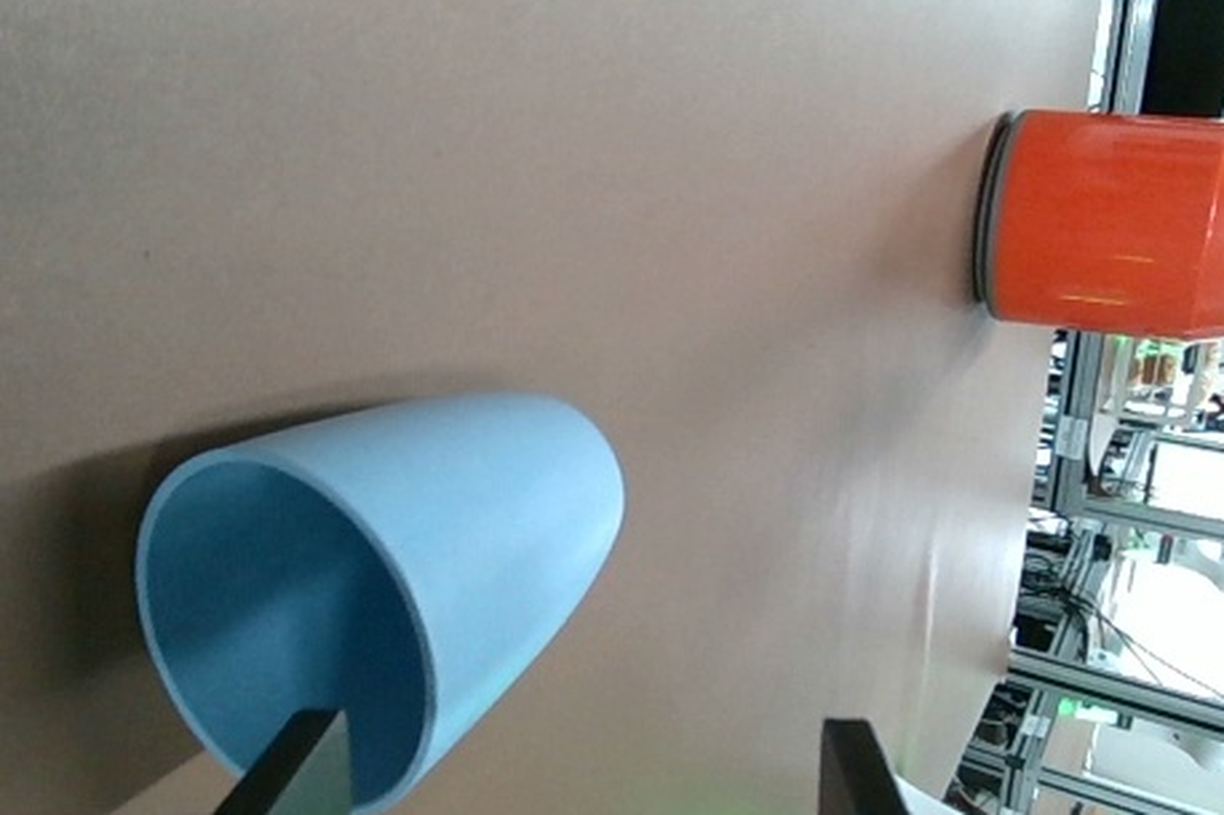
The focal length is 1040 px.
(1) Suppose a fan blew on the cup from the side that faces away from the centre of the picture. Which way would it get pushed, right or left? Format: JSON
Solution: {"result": "right"}
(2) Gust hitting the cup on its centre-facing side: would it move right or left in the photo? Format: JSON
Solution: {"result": "left"}
